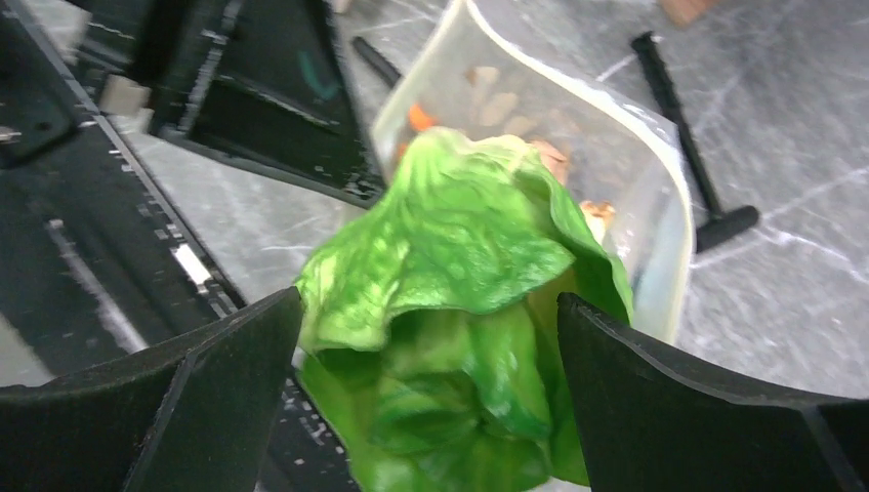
* **end effector lateral offset to the short black rod at column 644, row 45:** right by 0.186 metres
* **jaw tips to the short black rod at column 644, row 45 forward along the gripper's axis:** 0.311 metres
